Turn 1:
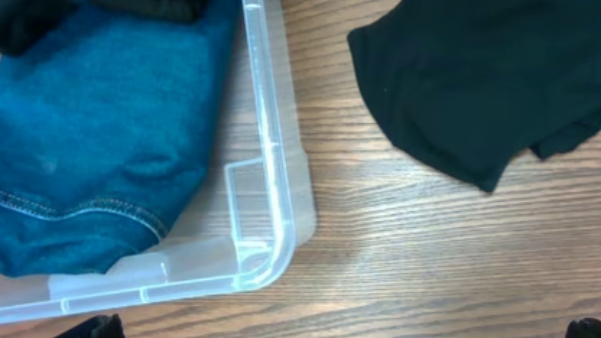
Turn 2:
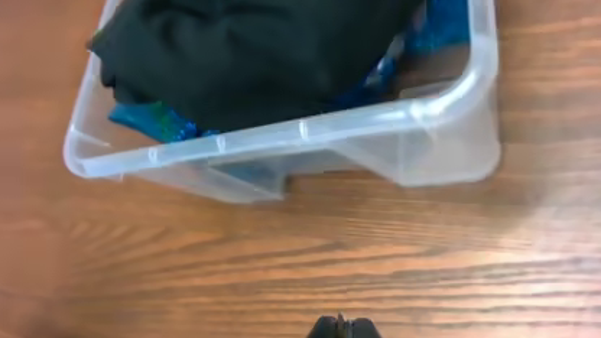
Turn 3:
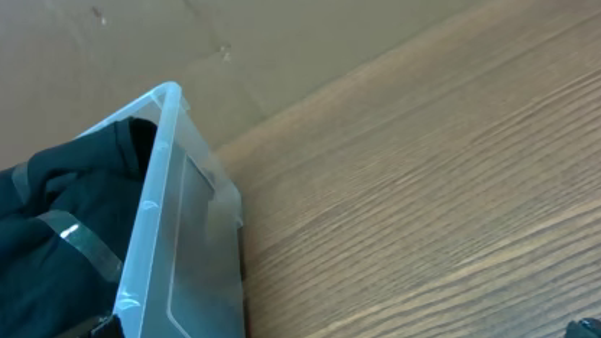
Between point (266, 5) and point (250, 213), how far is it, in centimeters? Straight-line distance, point (250, 213) to point (266, 5): 26.1 centimetres.
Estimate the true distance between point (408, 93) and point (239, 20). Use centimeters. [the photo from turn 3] Going straight from point (408, 93) to point (239, 20) covers 23.3 centimetres.
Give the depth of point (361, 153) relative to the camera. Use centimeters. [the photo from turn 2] Measured from the camera, point (361, 153) is 25.8 centimetres away.
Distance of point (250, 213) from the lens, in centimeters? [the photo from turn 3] The camera is separated from point (250, 213) by 48.5 centimetres.
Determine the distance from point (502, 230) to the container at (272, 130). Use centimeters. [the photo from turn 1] The straight-line distance between point (502, 230) and the container at (272, 130) is 19.6 centimetres.
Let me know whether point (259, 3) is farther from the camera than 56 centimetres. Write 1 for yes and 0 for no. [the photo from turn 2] 0
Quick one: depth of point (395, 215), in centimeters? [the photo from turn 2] Point (395, 215) is at a depth of 32.7 centimetres.
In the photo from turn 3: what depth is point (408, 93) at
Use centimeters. From where the picture was taken, point (408, 93) is about 49.7 centimetres away.
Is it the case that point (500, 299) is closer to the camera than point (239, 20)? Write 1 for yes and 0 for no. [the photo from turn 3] 1
